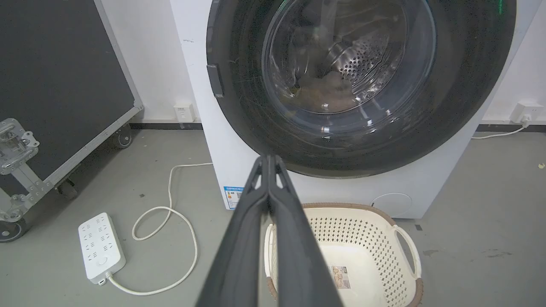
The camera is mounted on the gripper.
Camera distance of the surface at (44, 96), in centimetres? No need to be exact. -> approximately 65 cm
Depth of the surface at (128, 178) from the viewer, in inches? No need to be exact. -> approximately 35 in
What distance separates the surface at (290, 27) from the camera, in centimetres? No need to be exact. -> approximately 38 cm
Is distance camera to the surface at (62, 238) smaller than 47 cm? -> no
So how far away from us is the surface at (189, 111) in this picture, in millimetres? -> approximately 1112 mm
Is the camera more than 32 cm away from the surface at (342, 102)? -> yes
